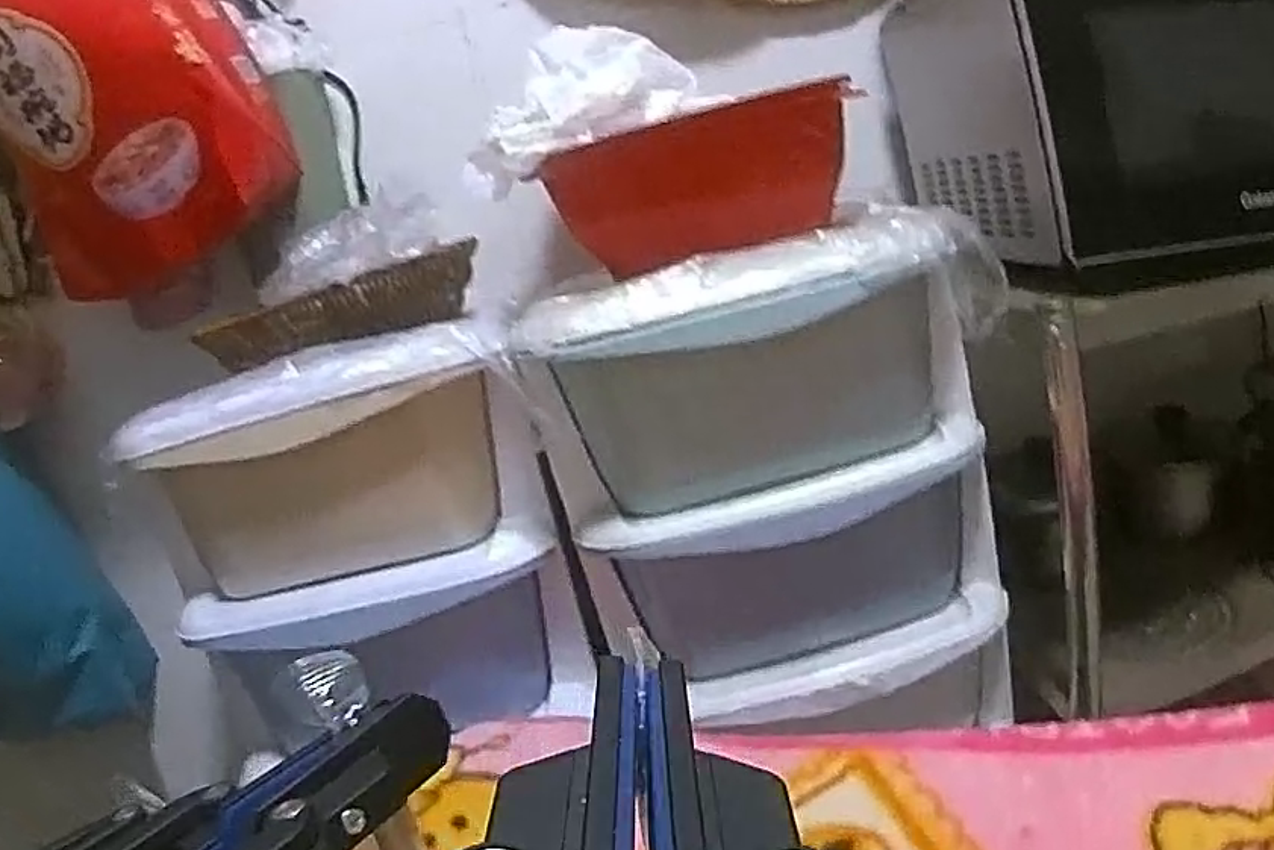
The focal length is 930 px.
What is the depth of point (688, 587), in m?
0.765
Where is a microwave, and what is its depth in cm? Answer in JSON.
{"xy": [1112, 103], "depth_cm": 62.5}
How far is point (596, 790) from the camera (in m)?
0.098
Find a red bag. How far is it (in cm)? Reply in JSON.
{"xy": [128, 96], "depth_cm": 69.6}
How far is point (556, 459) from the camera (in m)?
0.756
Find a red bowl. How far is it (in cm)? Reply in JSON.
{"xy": [741, 171], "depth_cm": 68.6}
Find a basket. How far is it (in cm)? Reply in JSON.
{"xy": [421, 287], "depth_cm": 73.4}
